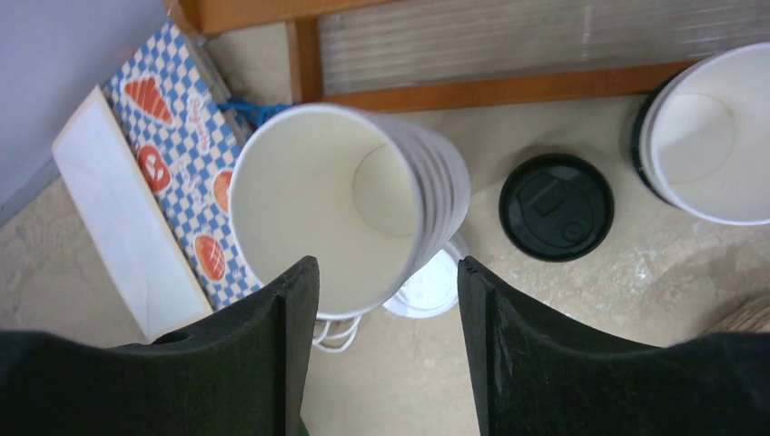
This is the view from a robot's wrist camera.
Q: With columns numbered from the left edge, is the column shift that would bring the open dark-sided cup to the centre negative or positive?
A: negative
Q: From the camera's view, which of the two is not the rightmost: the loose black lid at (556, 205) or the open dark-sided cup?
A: the loose black lid
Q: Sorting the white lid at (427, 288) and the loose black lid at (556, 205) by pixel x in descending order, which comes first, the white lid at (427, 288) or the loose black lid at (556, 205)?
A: the loose black lid
